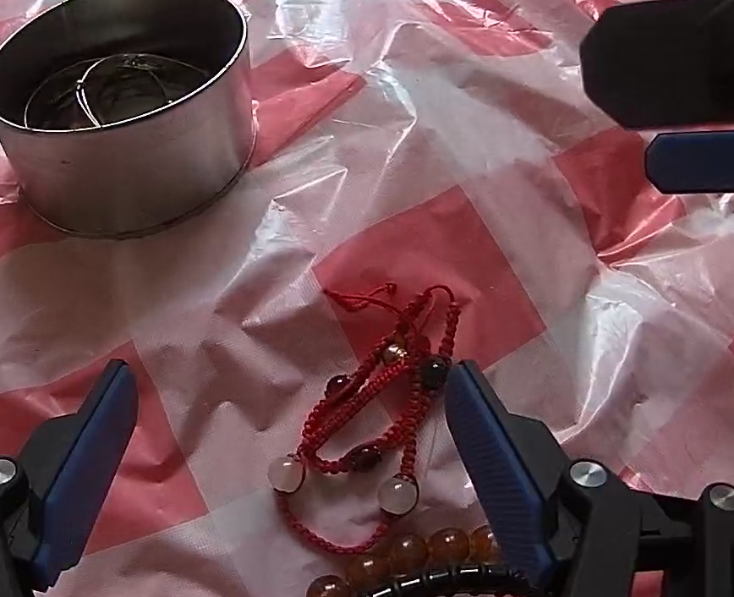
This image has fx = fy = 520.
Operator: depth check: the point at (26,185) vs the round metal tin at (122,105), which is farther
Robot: Between the point at (26,185) and the round metal tin at (122,105), the one lying at greater depth is the round metal tin at (122,105).
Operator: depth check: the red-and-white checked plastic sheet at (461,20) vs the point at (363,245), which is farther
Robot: Between the red-and-white checked plastic sheet at (461,20) and the point at (363,245), the one lying at greater depth is the red-and-white checked plastic sheet at (461,20).
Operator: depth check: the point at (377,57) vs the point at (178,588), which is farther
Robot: Between the point at (377,57) and the point at (178,588), the one lying at greater depth is the point at (377,57).
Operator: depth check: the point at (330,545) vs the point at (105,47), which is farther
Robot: Between the point at (330,545) and the point at (105,47), the one lying at greater depth is the point at (105,47).
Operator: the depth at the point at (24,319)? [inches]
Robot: The distance between the lens and the point at (24,319) is 5.4 inches.
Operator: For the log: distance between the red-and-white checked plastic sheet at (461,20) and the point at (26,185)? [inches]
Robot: The red-and-white checked plastic sheet at (461,20) and the point at (26,185) sit about 8.2 inches from each other.
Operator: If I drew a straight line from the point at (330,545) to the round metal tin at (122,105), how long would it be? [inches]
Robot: Going straight from the point at (330,545) to the round metal tin at (122,105) covers 6.9 inches.
